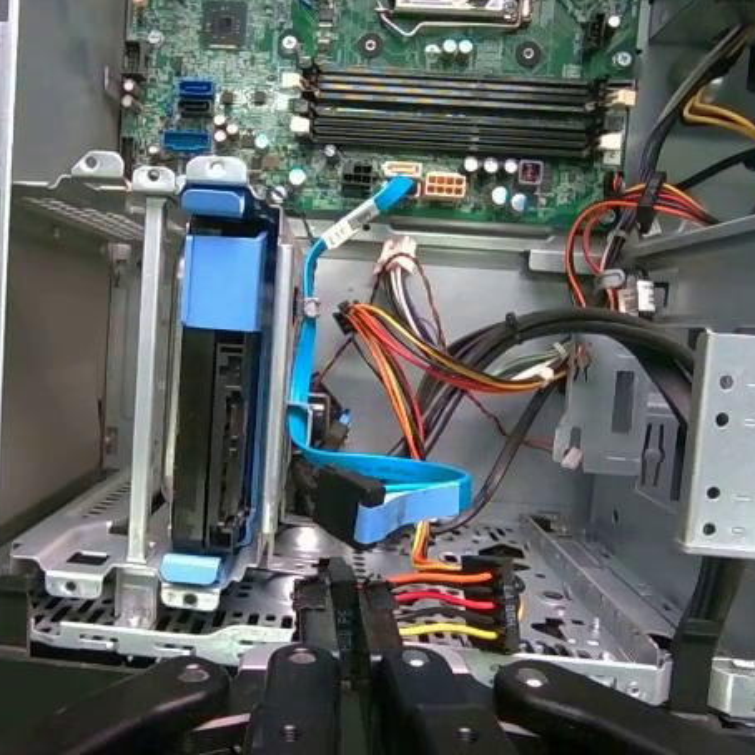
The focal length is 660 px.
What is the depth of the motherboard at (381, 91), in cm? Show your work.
Real size ≈ 24.7 cm
Edge pixels: (115, 91), (634, 91)
Size in pixels = 634 - 115 = 519 px
Distance = focal length * real size / size in pixels = 660 * 24.7 / 519 = 31.4 cm
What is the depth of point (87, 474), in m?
0.32
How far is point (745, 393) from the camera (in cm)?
17.7
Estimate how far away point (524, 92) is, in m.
0.31
